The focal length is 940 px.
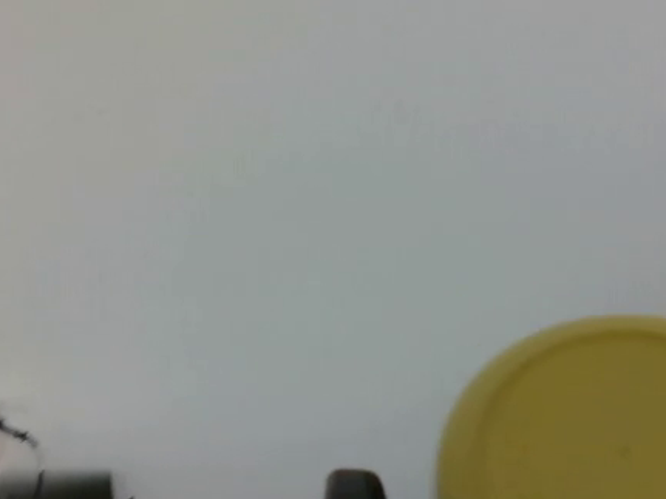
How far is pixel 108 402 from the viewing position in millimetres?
1033

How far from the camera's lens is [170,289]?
0.86m

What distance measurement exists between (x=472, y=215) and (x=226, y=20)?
0.26m

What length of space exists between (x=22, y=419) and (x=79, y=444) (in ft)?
0.24

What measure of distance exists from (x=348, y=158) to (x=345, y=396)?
0.37 meters

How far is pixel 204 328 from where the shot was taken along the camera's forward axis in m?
0.91

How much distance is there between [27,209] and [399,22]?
0.38 m

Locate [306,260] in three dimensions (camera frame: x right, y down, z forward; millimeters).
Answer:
(-23, 9, 809)

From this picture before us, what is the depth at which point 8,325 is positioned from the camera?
956 mm

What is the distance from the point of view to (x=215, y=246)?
806 millimetres

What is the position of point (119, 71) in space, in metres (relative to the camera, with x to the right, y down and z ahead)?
(-0.150, -0.125, 0.669)

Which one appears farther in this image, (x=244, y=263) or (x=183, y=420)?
(x=183, y=420)

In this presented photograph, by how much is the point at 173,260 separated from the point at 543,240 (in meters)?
0.32

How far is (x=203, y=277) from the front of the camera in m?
0.84

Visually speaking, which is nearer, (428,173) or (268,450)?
(428,173)

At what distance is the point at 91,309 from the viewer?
0.90 meters

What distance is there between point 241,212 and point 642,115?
311 mm

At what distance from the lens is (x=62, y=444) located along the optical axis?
111.5cm

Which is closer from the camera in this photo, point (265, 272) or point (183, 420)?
point (265, 272)

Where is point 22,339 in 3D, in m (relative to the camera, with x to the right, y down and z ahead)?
(-0.323, 0.093, 0.971)

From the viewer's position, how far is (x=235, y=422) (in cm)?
105.6
